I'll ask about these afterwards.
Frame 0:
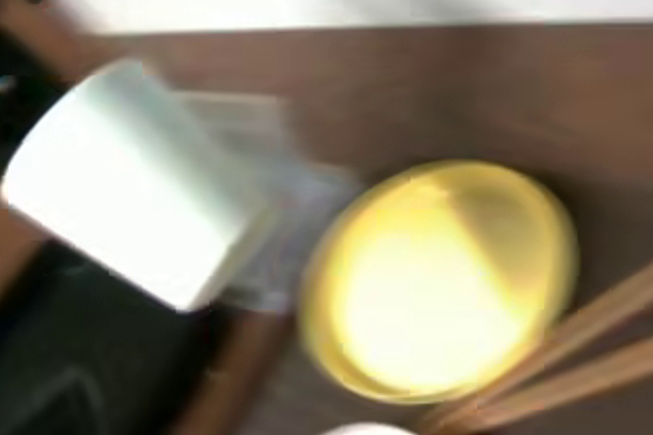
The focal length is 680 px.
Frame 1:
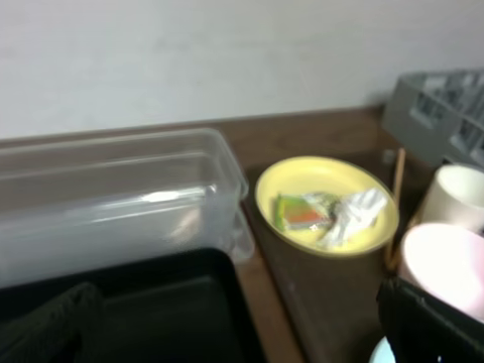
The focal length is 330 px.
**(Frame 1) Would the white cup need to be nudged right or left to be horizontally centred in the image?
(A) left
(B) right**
A

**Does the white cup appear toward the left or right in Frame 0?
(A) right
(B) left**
B

